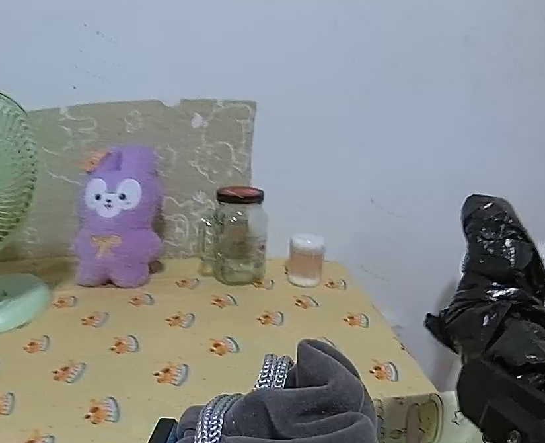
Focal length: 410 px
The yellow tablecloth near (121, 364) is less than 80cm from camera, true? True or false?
True.
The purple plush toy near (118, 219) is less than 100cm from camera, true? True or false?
True.
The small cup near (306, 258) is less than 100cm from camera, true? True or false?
True.
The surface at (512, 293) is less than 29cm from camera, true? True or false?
True.
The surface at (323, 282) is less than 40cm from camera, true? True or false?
False.
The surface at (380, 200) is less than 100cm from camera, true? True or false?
True.
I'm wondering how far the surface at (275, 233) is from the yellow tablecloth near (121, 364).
Approximately 40cm.
